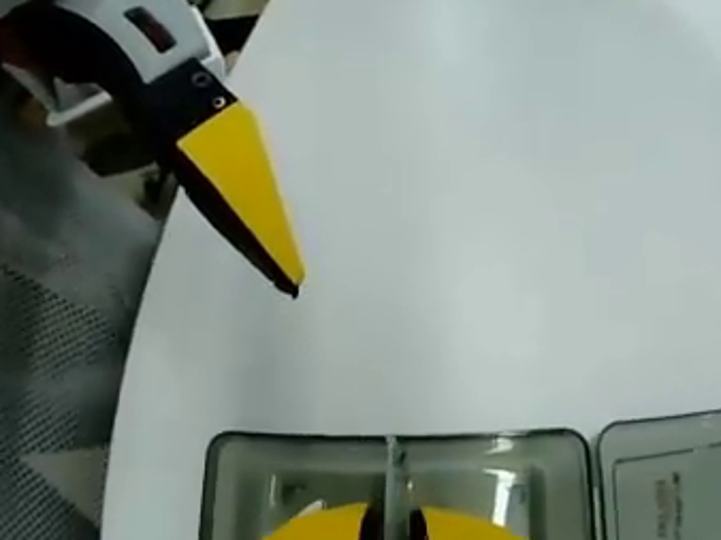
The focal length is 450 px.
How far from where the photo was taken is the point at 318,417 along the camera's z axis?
177 millimetres

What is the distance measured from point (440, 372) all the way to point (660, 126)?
0.753ft

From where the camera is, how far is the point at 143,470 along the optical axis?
17.3 cm

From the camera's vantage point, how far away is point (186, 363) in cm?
20.0

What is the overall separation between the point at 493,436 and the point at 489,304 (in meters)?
0.084

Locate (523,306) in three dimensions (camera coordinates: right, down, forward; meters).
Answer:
(0.072, 0.015, 0.190)

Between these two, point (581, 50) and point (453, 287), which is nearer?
point (453, 287)

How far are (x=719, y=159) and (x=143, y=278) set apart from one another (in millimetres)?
374

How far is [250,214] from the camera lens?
0.105 meters

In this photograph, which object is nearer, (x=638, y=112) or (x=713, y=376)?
(x=713, y=376)

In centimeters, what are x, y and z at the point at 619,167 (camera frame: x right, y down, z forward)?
(15.0, -6.3, 22.9)

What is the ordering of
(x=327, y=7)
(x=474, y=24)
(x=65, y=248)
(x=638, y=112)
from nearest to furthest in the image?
(x=65, y=248), (x=638, y=112), (x=474, y=24), (x=327, y=7)

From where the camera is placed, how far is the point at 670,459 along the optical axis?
4.58 inches

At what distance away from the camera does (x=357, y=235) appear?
226mm

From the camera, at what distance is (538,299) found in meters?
0.191

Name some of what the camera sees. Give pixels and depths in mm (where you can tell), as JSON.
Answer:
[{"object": "open plastic box", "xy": [246, 457], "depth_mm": 131}, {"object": "white desk", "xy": [564, 169], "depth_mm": 233}, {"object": "clear divider", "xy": [389, 472]}]

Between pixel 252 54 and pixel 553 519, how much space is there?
0.395 m

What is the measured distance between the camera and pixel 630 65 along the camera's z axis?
0.290 m
